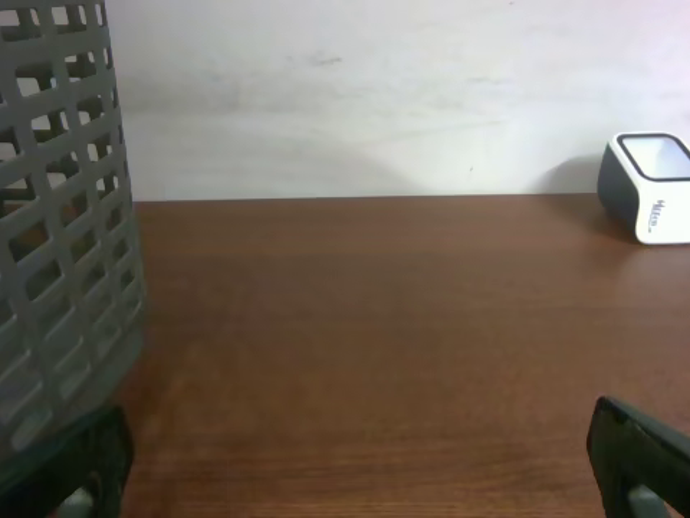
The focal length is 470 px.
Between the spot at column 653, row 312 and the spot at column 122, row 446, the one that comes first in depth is the spot at column 122, row 446.
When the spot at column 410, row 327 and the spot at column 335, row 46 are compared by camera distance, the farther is the spot at column 335, row 46.
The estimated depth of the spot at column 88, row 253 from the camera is 11.4 in.
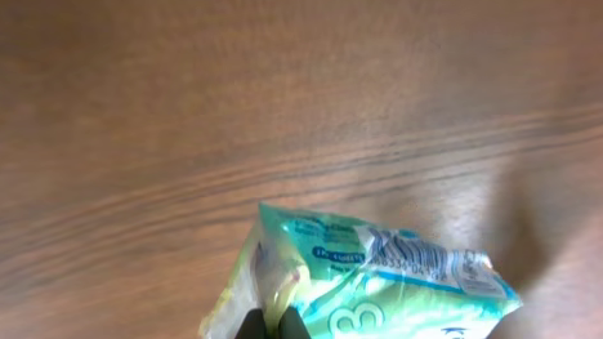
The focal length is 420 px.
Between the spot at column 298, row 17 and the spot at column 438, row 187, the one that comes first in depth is the spot at column 298, row 17.
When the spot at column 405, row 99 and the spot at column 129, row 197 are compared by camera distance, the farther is the spot at column 405, row 99.
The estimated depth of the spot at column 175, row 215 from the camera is 9.3 in.
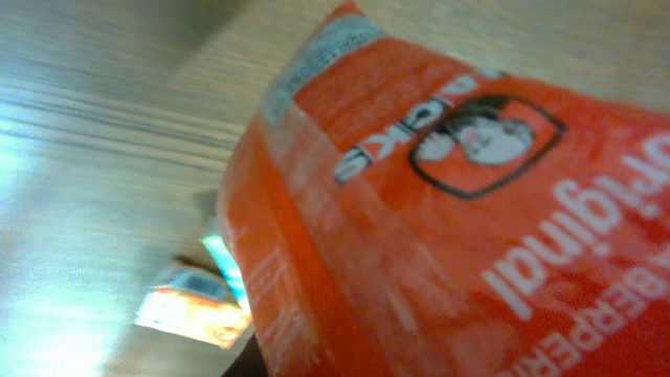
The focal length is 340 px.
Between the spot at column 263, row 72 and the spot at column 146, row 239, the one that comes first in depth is the spot at column 263, row 72.
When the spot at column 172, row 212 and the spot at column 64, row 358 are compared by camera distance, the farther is the spot at column 64, row 358.
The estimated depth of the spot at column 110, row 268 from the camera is 10.7 in.
